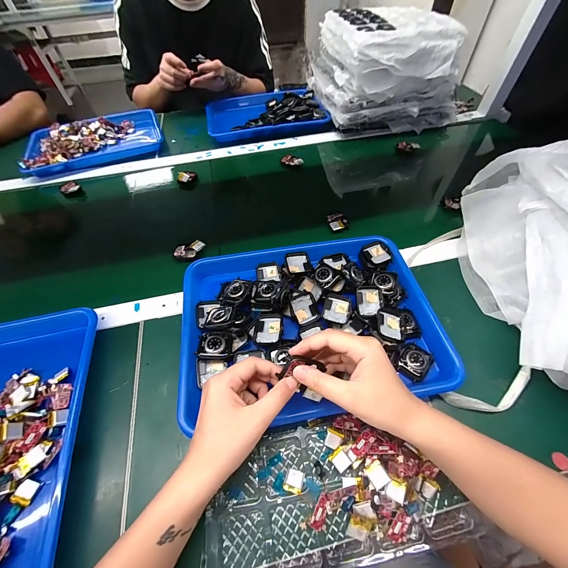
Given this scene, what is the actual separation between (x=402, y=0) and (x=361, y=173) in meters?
1.22

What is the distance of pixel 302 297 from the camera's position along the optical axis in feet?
1.22

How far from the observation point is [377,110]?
0.67m

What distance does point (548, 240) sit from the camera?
13.15 inches

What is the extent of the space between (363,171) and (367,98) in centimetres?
18.6

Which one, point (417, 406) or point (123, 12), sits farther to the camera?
point (123, 12)

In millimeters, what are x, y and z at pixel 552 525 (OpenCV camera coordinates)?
(225, 202, 228)

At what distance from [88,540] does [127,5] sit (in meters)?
1.22

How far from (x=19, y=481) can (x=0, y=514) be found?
2.8 centimetres

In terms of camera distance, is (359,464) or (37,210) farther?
(37,210)

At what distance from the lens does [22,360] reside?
0.50 metres

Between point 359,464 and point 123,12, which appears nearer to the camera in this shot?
point 359,464

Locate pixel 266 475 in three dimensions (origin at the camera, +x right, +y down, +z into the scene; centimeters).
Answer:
(-1.9, 20.4, 28.9)

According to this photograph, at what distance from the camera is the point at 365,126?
2.243 feet

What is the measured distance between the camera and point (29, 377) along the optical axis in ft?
1.17

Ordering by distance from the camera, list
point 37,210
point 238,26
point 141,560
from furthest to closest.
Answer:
point 37,210 → point 238,26 → point 141,560

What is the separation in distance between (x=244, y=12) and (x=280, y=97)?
32.3cm

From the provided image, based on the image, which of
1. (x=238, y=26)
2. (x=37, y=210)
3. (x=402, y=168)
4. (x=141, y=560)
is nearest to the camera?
(x=141, y=560)

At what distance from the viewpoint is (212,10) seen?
85.3cm

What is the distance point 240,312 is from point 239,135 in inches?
22.13

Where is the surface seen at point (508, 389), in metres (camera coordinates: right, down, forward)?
(0.274, 0.128, 0.332)

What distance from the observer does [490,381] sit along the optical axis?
34.5 cm

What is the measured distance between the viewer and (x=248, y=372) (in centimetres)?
26.4
